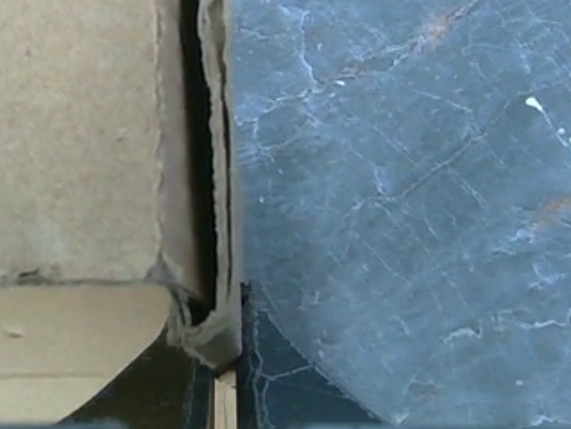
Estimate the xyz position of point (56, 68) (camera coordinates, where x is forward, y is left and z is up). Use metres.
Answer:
(0.080, 0.027, 0.017)

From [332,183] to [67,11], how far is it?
23.5 cm

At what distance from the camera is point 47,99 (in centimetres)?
7.8

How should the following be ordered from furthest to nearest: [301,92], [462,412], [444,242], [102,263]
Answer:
[301,92] > [444,242] > [462,412] > [102,263]

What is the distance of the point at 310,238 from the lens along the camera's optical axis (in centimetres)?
30.6

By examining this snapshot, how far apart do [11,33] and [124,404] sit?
46 millimetres

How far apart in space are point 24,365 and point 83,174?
0.595ft

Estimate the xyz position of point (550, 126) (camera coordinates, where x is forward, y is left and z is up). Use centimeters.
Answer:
(31.3, -11.5, 3.9)

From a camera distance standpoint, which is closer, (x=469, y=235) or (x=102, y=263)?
(x=102, y=263)

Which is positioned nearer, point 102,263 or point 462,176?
point 102,263

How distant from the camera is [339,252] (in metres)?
0.303

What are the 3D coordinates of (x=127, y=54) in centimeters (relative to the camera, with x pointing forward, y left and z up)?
(8.0, 1.8, 1.9)

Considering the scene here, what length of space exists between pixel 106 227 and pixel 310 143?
0.250 meters

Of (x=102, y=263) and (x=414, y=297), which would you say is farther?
(x=414, y=297)

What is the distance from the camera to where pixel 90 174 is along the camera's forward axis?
75mm

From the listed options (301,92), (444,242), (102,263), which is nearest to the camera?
(102,263)

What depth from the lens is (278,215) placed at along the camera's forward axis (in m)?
0.310

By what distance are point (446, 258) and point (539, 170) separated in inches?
2.22

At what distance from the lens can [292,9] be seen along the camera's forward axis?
341mm

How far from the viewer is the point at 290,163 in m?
0.317

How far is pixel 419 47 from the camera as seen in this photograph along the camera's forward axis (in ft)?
1.082

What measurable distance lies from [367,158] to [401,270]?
0.174 ft

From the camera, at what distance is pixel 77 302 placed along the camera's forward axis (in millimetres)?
235
